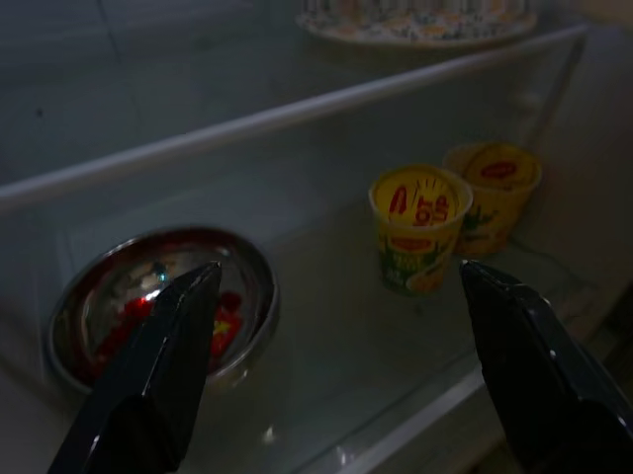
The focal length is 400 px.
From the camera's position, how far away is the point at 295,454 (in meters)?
0.31

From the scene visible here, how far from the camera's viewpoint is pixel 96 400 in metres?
0.06

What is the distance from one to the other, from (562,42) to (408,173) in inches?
6.37

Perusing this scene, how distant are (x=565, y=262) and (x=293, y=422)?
310 mm

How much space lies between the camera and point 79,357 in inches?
11.23

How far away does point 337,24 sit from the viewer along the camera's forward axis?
0.33 meters

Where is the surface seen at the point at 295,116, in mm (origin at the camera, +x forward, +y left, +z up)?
(215, 14, 63)

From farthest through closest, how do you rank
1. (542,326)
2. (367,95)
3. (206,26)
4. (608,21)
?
(206,26)
(608,21)
(367,95)
(542,326)

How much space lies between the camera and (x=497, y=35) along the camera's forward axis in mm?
299

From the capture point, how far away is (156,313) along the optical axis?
3.16 inches

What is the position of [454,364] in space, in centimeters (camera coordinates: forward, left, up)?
(35.1, -11.6, -11.4)

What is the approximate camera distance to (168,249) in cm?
36.0

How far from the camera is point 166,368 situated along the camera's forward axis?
0.07 metres

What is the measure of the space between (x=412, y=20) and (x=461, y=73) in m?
0.09

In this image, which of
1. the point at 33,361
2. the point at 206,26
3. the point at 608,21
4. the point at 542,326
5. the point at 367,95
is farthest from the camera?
the point at 206,26

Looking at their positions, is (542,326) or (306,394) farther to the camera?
(306,394)

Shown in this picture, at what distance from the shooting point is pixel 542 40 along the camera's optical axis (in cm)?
30.0

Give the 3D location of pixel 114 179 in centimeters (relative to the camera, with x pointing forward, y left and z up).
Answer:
(17.9, 9.2, 2.4)

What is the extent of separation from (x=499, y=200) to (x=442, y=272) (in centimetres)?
8.1

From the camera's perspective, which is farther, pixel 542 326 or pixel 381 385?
pixel 381 385

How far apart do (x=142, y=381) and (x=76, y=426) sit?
0.01 metres

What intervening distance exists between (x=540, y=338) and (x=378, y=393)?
288mm

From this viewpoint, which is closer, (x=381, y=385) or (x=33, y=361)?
(x=33, y=361)
